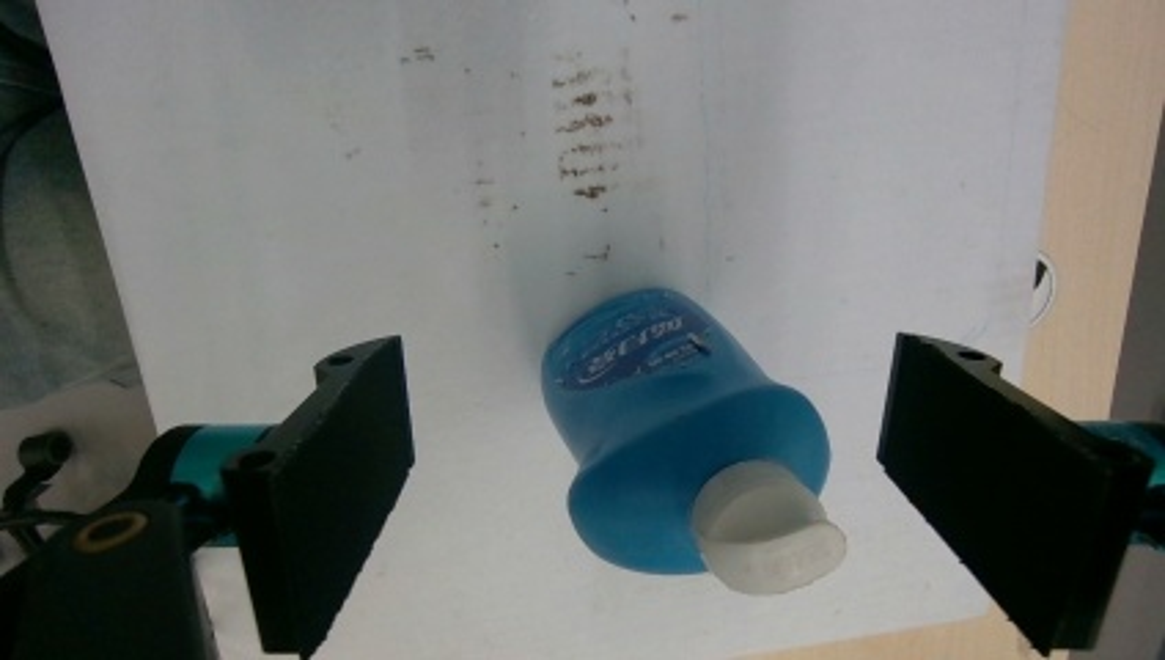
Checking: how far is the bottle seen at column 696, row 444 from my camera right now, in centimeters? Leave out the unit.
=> 16.7
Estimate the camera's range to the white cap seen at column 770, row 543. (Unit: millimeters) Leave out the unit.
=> 140
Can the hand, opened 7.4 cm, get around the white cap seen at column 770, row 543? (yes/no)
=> Yes.
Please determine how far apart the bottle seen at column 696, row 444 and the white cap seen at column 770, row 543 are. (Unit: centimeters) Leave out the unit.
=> 3.5
